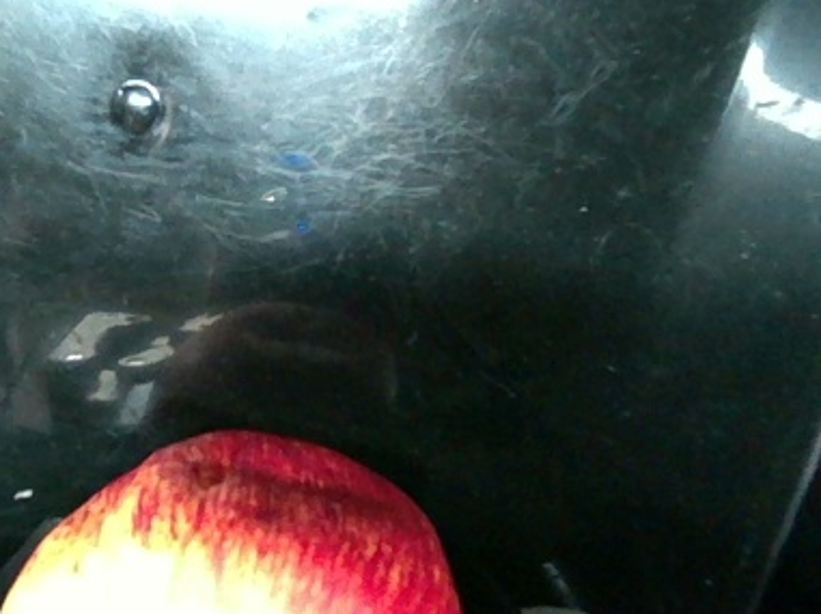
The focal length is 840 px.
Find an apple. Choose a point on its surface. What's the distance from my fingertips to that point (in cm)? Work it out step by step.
Where the fingertips would meet: pixel (253, 551), depth ≈ 16.4 cm
Apple: pixel (235, 593), depth ≈ 10.3 cm
Forward = object depth - fingertip depth = 10.3 - 16.4 = -6.1 cm
Right of the fingertips ≈ 0.2 cm
Down from the fingertips ≈ -1.8 cm
Straight-line distance = √(forward² + right² + down²) = √((-6.1)² + 0.2² + (-1.8)²) = 6.4 cm
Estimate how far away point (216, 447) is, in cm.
13.4
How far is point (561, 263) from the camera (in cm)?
16.2
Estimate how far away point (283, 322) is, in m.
0.164
